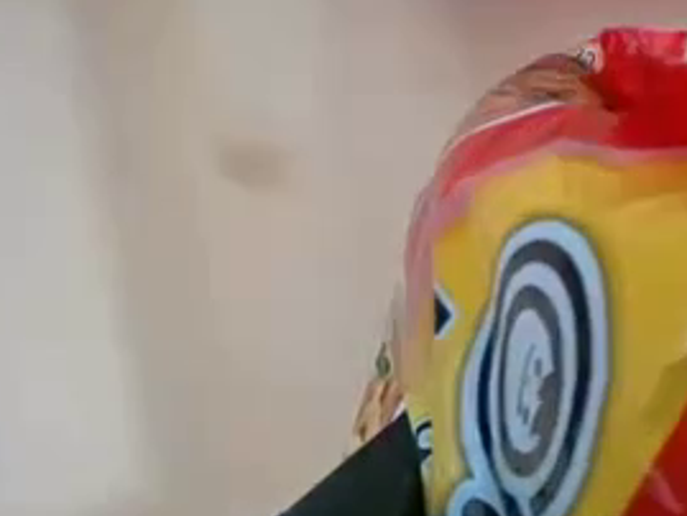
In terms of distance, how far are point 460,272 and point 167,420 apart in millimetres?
223

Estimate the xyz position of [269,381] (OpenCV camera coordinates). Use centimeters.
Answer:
(-2.4, 4.2, 28.4)

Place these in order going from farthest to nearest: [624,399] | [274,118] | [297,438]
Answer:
1. [274,118]
2. [297,438]
3. [624,399]

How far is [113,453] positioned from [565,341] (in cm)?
24.6

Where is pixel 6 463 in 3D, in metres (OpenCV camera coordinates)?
(-0.111, 0.069, 0.293)

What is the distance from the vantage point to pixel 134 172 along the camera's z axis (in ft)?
1.037

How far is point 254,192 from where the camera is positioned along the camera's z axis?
0.305m

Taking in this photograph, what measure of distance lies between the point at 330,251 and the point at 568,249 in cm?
22.6

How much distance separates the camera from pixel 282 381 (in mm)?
283

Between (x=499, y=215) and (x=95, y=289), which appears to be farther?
(x=95, y=289)

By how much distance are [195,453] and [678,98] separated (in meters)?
0.236

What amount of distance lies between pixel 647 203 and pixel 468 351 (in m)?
0.022

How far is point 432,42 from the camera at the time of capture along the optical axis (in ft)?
1.018

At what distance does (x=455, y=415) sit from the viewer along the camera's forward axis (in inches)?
3.03

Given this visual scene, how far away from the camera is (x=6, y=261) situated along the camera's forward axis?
315mm

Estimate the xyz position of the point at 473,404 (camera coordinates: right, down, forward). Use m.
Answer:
(0.012, 0.013, 0.075)

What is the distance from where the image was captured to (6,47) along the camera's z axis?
0.341 m

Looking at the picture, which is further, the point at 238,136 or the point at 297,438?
the point at 238,136

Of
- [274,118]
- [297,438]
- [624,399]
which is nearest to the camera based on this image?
[624,399]

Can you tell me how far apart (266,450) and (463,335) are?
20.9 cm

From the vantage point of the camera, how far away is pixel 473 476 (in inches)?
2.87

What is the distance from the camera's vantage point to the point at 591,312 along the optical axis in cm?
6.5

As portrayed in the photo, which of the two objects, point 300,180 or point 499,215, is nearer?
point 499,215
